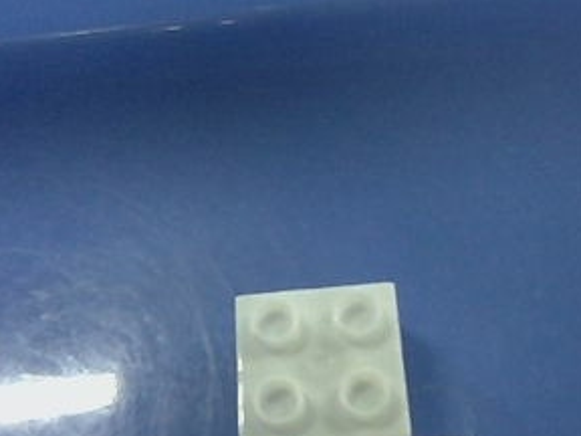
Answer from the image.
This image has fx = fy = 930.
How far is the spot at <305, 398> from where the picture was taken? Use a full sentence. The spot at <305, 398> sits 17.3 cm from the camera.
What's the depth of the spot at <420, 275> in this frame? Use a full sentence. The distance from the camera to the spot at <420, 275> is 20.7 cm.
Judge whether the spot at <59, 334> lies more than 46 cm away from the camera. no
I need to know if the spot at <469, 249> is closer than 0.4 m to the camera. yes
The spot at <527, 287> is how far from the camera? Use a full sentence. The estimated depth of the spot at <527, 287> from the camera is 20.3 cm.
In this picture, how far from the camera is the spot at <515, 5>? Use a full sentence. Seen from the camera, the spot at <515, 5> lies at a depth of 24.3 cm.
